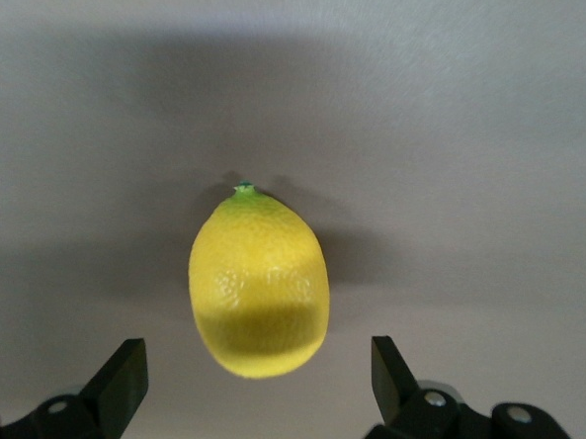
How far must the end effector travel sideways and vertically to aim directly at the lemon seen at (259, 296)? Left 0.0 centimeters; up 2.1 centimeters
please estimate depth for the lemon seen at (259, 296) 16.1 centimeters
